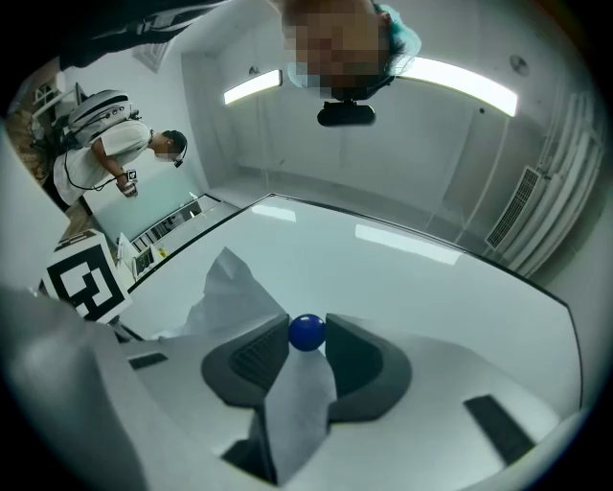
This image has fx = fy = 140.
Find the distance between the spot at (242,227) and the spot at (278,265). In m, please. The 3D distance between the spot at (242,227) and the spot at (278,265) comes to 0.180 meters.
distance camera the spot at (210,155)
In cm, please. From the viewpoint of this photo, the spot at (210,155) is 269.4 centimeters away.
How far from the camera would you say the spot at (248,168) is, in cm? The camera sees the spot at (248,168) at a depth of 306.9 centimeters.
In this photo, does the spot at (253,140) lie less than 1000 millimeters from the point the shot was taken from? No.
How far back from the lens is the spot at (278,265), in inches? The spot at (278,265) has a depth from the camera of 10.3 inches.
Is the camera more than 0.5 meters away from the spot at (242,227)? No.
